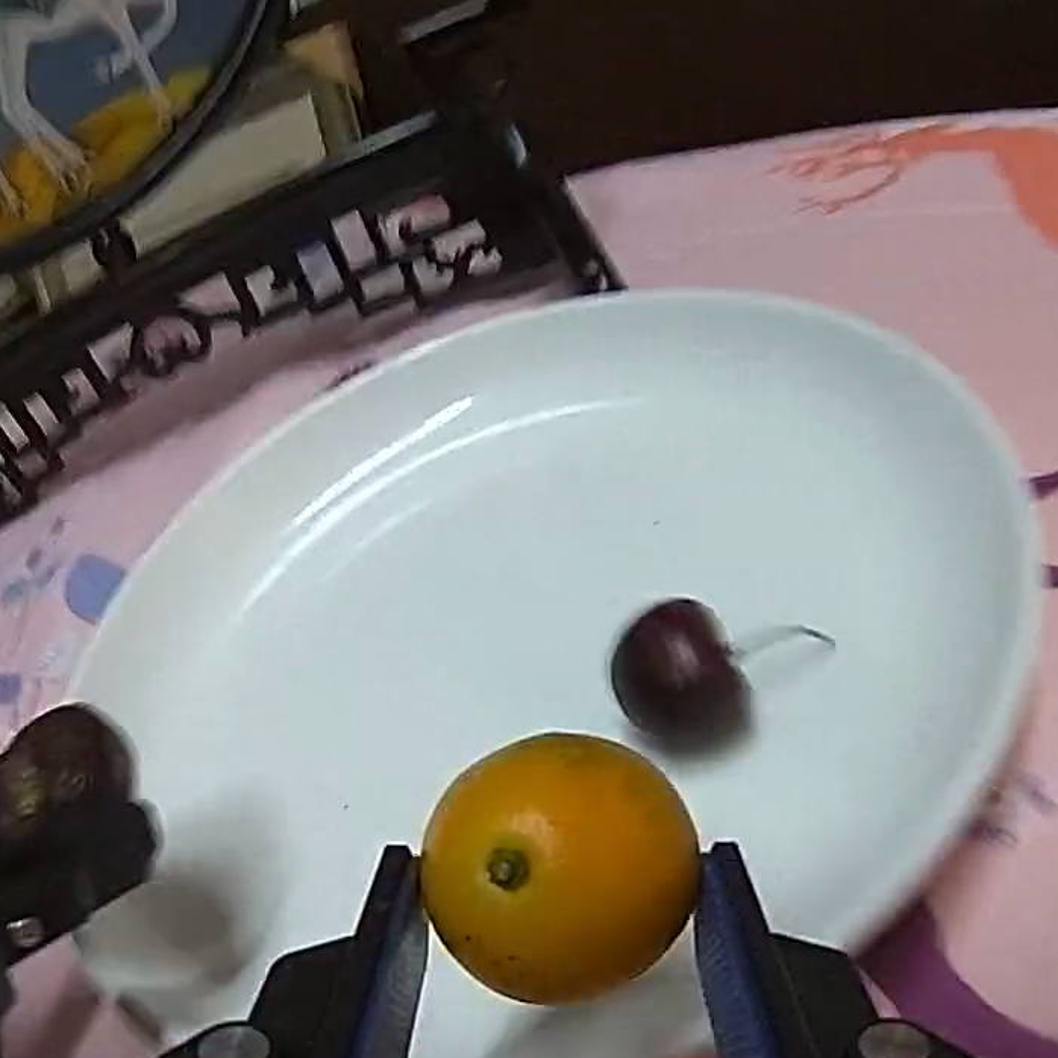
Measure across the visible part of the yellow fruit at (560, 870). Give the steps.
Actual span ≈ 3.4 cm
Edge pixels: (508, 748), (611, 987)
Span in the image = sqrt((611 - 508)^2 + (987 - 748)^2) = 260 px
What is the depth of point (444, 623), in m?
0.26
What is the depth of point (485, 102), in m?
0.34
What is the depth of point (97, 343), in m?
0.38
